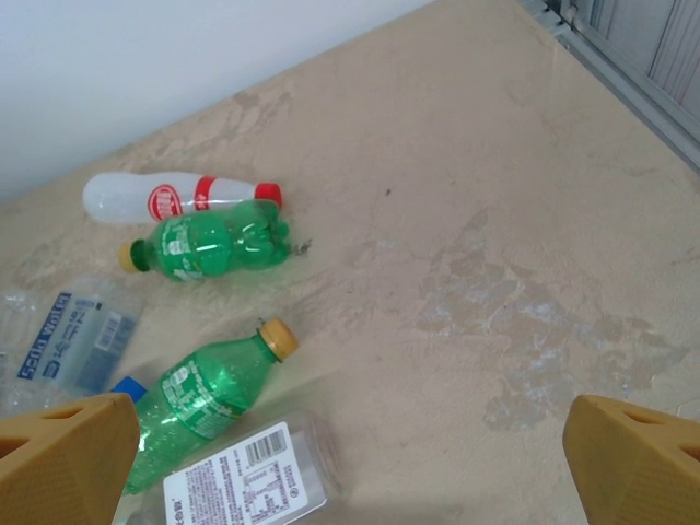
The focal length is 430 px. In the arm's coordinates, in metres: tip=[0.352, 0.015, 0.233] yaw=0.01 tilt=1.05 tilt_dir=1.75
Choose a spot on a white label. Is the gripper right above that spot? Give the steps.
White label: at (235, 482)
Spot straight below the gripper: (450, 488)
Error right in the picture ≈ -0.130 m
Error up in the picture ≈ 0.002 m
Picture right, in the arm's axes = (cos(yaw), sin(yaw)) = (cos(0.01), sin(0.01)) = (1.000, 0.010)
Picture up, in the arm's axes = (-sin(yaw), cos(yaw)) = (-0.010, 1.000)
Move = error right × picture right + error up × picture up = -0.130 × (1.000, 0.010) + 0.002 × (-0.010, 1.000) = (-0.130, 0.001) m
New position = tip + move = (0.352, 0.015) + (-0.130, 0.001) = (0.222, 0.016) m
Distance to move = √((-0.130)² + 0.001²) = 0.130 m
Lined up (within 0.02 m)? 0.130 ≥ 0.02, so no
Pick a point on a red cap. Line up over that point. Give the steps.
Red cap: at (268, 194)
Spot straight below the gripper: (450, 488)
Error right in the picture ≈ -0.136 m
Error up in the picture ≈ 0.244 m
Picture right, in the arm's axes = (cos(yaw), sin(yaw)) = (cos(0.01), sin(0.01)) = (1.000, 0.010)
Picture up, in the arm's axes = (-sin(yaw), cos(yaw)) = (-0.010, 1.000)
Move = error right × picture right + error up × picture up = -0.136 × (1.000, 0.010) + 0.244 × (-0.010, 1.000) = (-0.138, 0.243) m
New position = tip + move = (0.352, 0.015) + (-0.138, 0.243) = (0.214, 0.258) m
Distance to move = √((-0.138)² + 0.243²) = 0.279 m
Lined up before moving (within 0.02 m)? 0.279 ≥ 0.02, so no
